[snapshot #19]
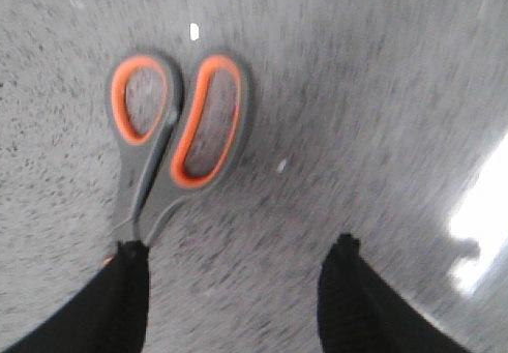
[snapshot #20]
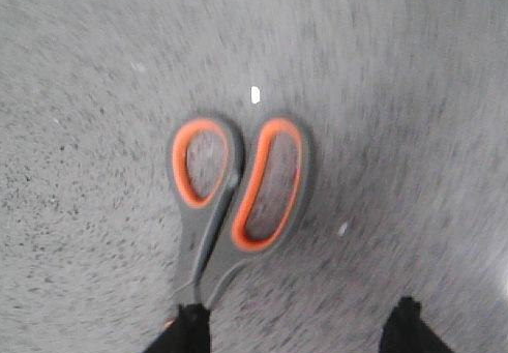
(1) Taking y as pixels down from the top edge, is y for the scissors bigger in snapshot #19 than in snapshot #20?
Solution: no
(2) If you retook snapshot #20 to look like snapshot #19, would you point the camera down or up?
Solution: down
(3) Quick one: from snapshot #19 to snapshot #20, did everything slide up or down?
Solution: down
